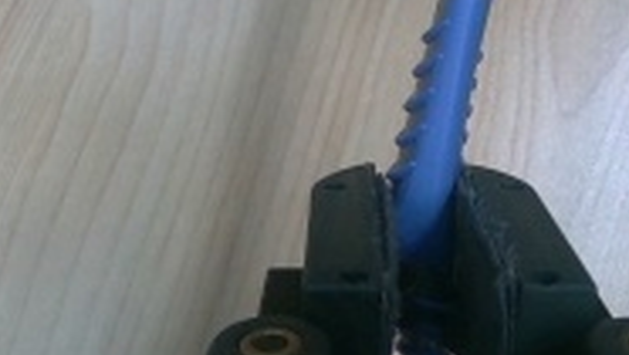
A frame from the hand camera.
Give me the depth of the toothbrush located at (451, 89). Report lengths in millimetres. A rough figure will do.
~94 millimeters
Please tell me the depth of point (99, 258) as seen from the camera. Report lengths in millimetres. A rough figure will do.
~186 millimeters
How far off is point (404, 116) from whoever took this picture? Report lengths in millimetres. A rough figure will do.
~192 millimeters
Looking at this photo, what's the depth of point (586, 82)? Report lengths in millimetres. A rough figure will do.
~193 millimeters
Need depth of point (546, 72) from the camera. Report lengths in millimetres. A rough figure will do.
~194 millimeters
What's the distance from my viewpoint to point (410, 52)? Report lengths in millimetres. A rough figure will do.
~196 millimeters
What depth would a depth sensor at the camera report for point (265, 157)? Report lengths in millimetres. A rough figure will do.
~191 millimeters
